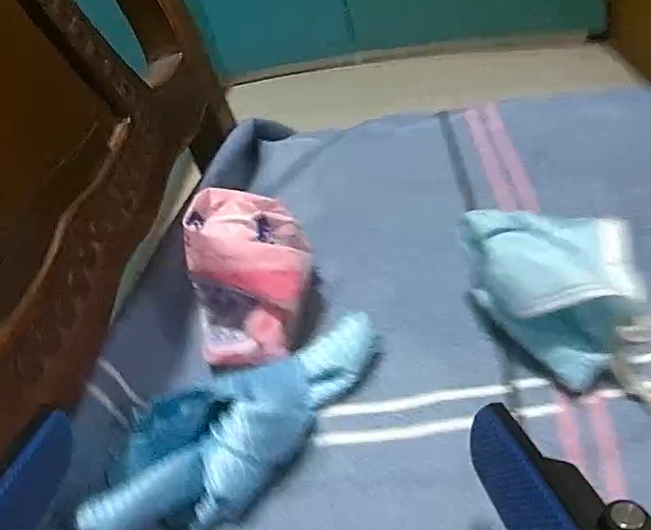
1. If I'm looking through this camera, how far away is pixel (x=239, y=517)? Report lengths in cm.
18.4 cm
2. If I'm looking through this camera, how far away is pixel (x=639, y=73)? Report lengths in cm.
122.3 cm
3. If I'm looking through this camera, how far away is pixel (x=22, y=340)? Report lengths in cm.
14.8 cm
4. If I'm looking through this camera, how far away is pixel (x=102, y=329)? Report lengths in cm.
18.4 cm
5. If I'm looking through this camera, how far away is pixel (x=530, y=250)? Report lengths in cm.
19.4 cm
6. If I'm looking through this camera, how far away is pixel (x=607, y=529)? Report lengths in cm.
6.8 cm
